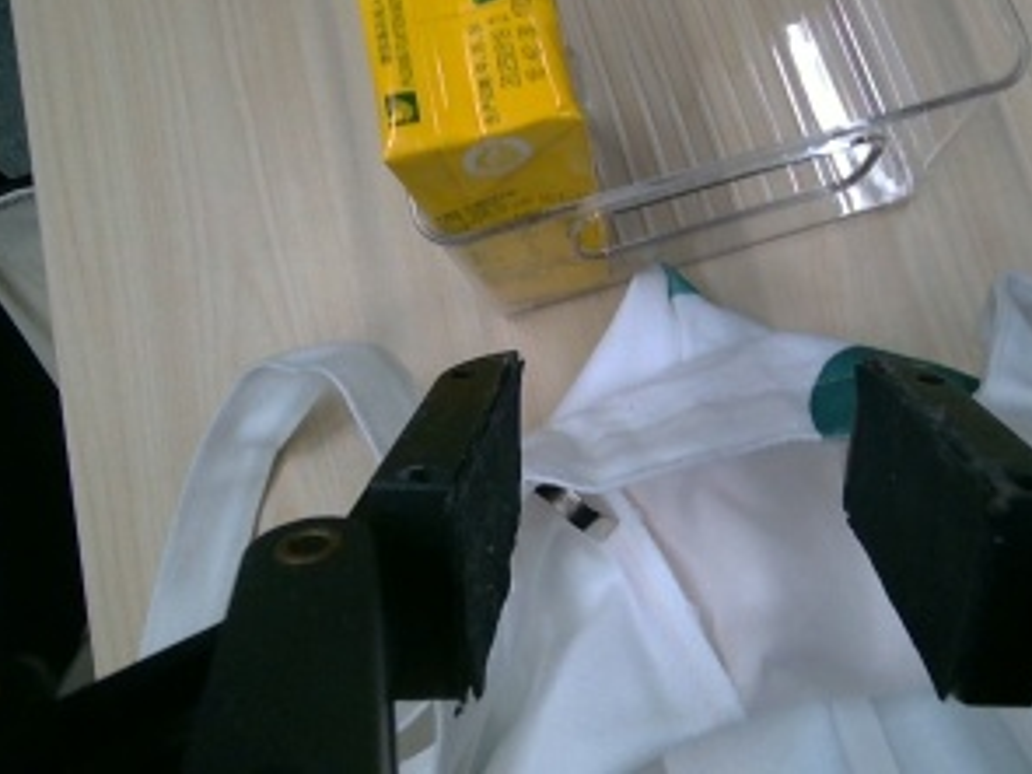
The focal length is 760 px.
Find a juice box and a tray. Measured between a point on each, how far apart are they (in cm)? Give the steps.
Juice box: pixel (484, 145), depth ≈ 15.0 cm
Tray: pixel (788, 57), depth ≈ 27.1 cm
Difference across the image ≈ 10.9 cm
Depth difference = 27.1 - 15.0 = 12.1 cm
Straight-line distance = sqrt(difference across the image^2 + depth difference^2) = sqrt(10.9^2 + 12.1^2) = 16.3 cm
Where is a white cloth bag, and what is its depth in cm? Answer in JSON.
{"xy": [701, 646], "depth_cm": 19.7}
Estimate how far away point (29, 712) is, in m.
0.052
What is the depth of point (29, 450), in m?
0.332
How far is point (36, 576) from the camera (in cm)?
31.8
